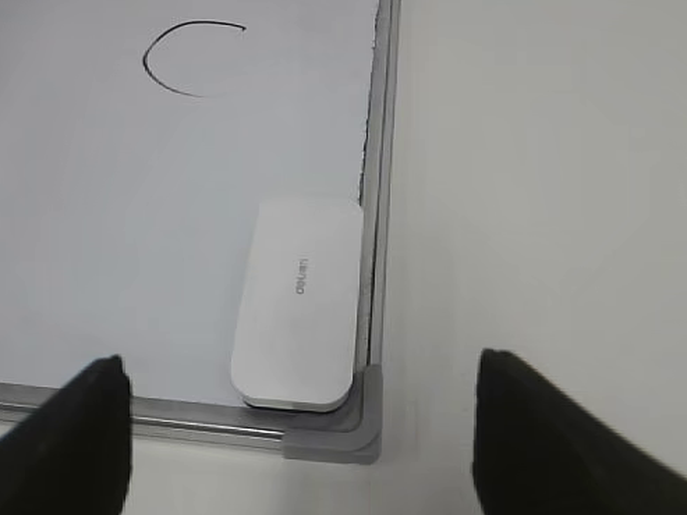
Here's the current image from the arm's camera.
how far is the eraser near (297, 305) away from the gripper tips
[centimetres] Just the number.
Answer:
23.0
